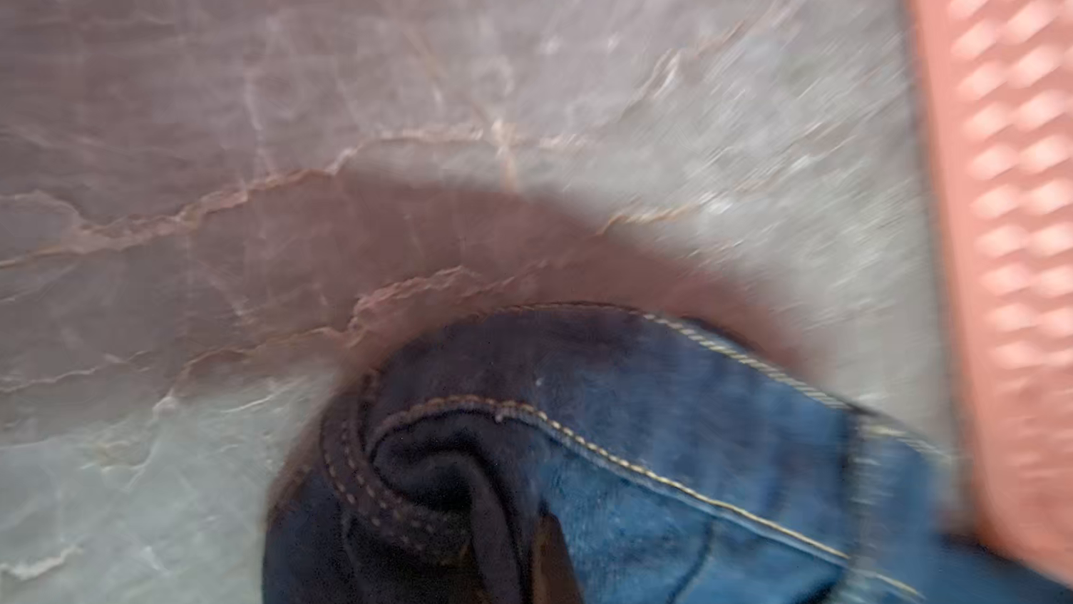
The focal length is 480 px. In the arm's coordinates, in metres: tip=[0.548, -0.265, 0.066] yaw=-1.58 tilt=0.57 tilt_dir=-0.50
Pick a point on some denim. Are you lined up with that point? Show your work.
Denim: at (766, 477)
Going straight down, the gripper lands at: (508, 551)
Gap right in the picture ≈ 0.074 m
Gap up in the picture ≈ 0.001 m
Picture right, in the arm's axes = (cos(yaw), sin(yaw)) = (cos(-1.58), sin(-1.58)) = (-0.009, -1.000)
Picture up, in the arm's axes = (-sin(yaw), cos(yaw)) = (1.000, -0.009)
Move = gap right × picture right + gap up × picture up = 0.074 × (-0.009, -1.000) + 0.001 × (1.000, -0.009) = (0.000, -0.074) m
New position = tip + move = (0.548, -0.265) + (0.000, -0.074) = (0.548, -0.339) m
Length of the move = √(0.000² + (-0.074)²) = 0.074 m
Lined up (within 0.02 m)? 0.074 ≥ 0.02, so no
